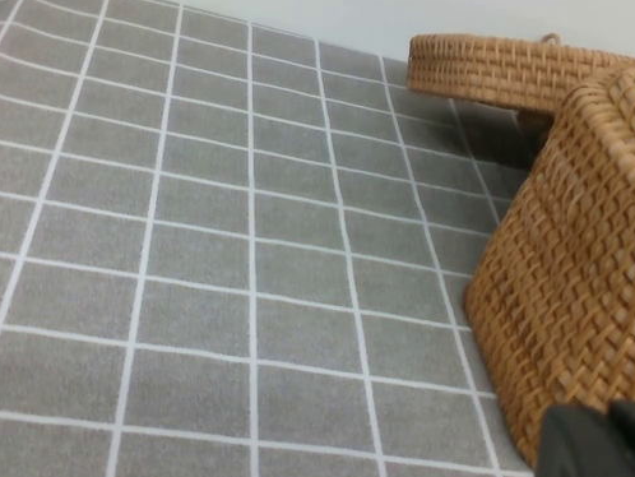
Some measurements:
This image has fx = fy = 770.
Is the lid @ (506, 66) more than 100 cm from where the picture was taken? Yes or no?

no

Tell me the distance between the point at (597, 14) and the lid @ (506, 66). In cm, please. Tell me briefly.

~24.1 cm

Depth order question: does the point at (620, 329) come after the point at (430, 274) going away from the camera? Yes or no?

no

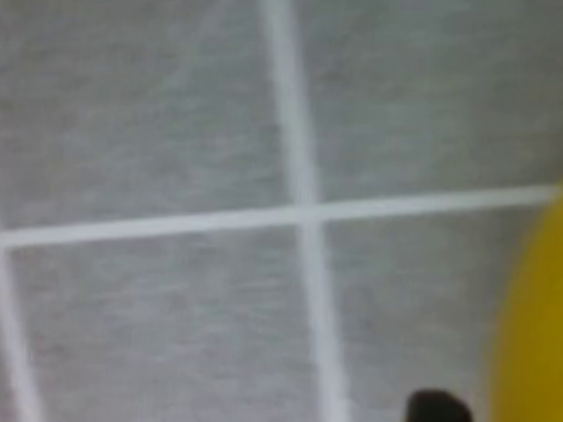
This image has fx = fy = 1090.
Is the point at (348, 51) more than 11 cm from where the picture was taken? Yes or no?

yes

Tell me the distance between the point at (464, 381) and the point at (196, 2). In cm, please. Tell me briefly.

~6.8 cm

